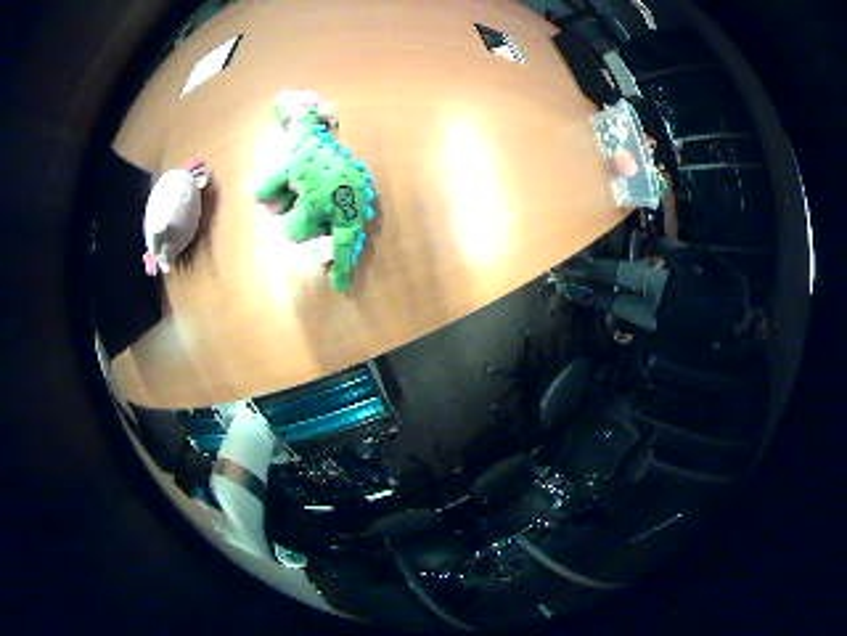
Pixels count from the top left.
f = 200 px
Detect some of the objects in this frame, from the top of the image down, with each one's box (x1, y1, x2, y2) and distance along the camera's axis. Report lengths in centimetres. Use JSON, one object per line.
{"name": "green dinosaur plush toy", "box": [257, 90, 376, 292], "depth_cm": 17.6}
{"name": "dark office chair", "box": [540, 358, 593, 429], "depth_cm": 102.1}

